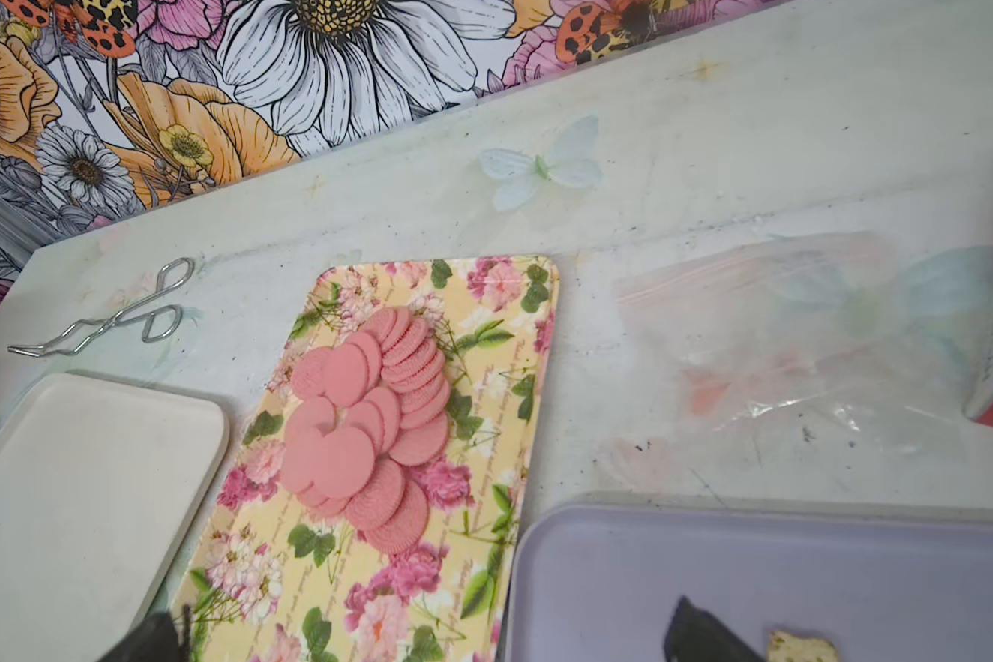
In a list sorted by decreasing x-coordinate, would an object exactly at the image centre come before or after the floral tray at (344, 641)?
Before.

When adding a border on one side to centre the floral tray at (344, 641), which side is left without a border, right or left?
Right.

